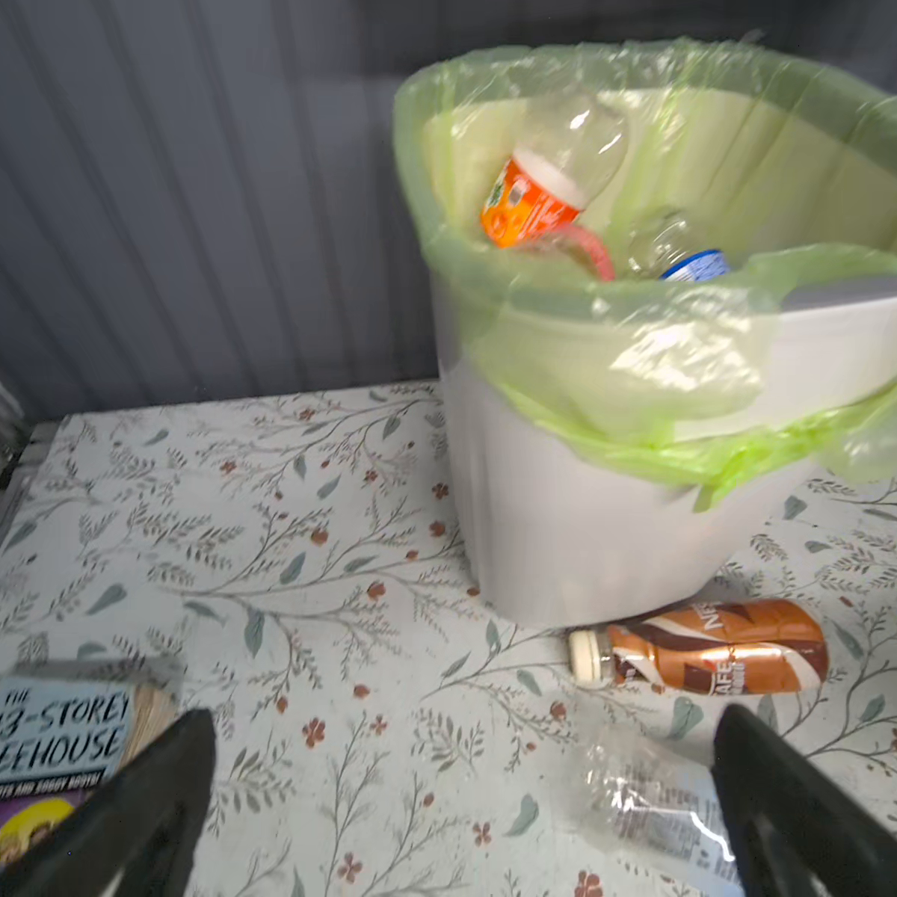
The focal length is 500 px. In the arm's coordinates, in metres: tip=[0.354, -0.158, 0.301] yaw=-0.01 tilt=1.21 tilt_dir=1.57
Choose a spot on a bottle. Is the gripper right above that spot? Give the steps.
Bottle: pixel (708, 649)
Going straight down, the gripper lands at: (459, 881)
Error right in the picture ≈ 0.168 m
Error up in the picture ≈ 0.109 m
Picture right, in the arm's axes = (cos(yaw), sin(yaw)) = (cos(-0.01), sin(-0.01)) = (1.000, -0.010)
Picture up, in the arm's axes = (-sin(yaw), cos(yaw)) = (0.010, 1.000)
Move = error right × picture right + error up × picture up = 0.168 × (1.000, -0.010) + 0.109 × (0.010, 1.000) = (0.169, 0.107) m
Target = tip + move = (0.354, -0.158) + (0.169, 0.107) = (0.523, -0.051) m
Length of the move = √(0.169² + 0.107²) = 0.200 m
Lined up (within 0.02 m)? 0.200 ≥ 0.02, so no
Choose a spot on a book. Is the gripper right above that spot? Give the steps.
Book: pixel (54, 733)
Going straight down, the gripper lands at: (459, 881)
Error right in the picture ≈ -0.266 m
Error up in the picture ≈ 0.070 m
Picture right, in the arm's axes = (cos(yaw), sin(yaw)) = (cos(-0.01), sin(-0.01)) = (1.000, -0.010)
Picture up, in the arm's axes = (-sin(yaw), cos(yaw)) = (0.010, 1.000)
Move = error right × picture right + error up × picture up = -0.266 × (1.000, -0.010) + 0.070 × (0.010, 1.000) = (-0.265, 0.073) m
Target = tip + move = (0.354, -0.158) + (-0.265, 0.073) = (0.089, -0.085) m
Length of the move = √((-0.265)² + 0.073²) = 0.275 m
Lined up (within 0.02 m)? 0.275 ≥ 0.02, so no
